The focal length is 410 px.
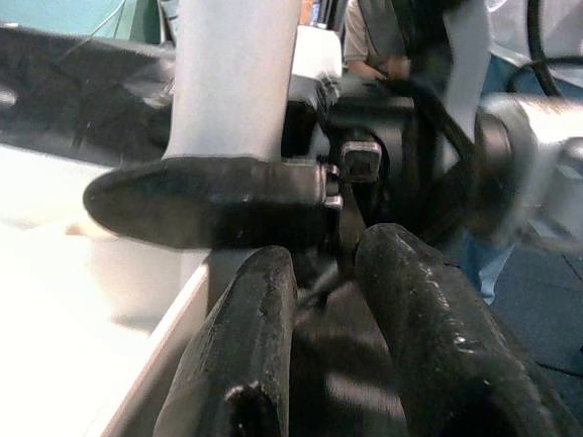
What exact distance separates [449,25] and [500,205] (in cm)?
6.4

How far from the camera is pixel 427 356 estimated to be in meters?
0.06

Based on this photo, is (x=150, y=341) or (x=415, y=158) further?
(x=415, y=158)

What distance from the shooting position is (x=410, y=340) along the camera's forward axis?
7.0 cm

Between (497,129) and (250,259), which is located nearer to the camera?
(250,259)

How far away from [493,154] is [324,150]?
0.06m

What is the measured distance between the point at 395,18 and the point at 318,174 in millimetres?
64

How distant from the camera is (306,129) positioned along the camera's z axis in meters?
0.14

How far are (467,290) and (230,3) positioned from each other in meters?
0.10

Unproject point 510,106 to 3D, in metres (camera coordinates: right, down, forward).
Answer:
(0.077, -0.039, 0.141)

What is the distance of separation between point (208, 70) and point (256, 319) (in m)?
0.08

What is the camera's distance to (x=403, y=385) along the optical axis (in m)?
0.07

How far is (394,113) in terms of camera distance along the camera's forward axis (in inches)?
5.29

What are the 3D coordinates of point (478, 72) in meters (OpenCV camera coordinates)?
(0.062, -0.048, 0.133)

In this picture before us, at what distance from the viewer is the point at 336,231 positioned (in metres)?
0.12

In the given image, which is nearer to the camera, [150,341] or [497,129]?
[150,341]

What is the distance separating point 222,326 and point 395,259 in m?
0.04

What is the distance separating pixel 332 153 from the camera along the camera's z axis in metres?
0.14

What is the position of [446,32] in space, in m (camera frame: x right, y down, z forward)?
(0.049, -0.059, 0.127)

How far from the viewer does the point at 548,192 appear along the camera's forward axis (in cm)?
14.2

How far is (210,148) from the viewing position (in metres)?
0.12
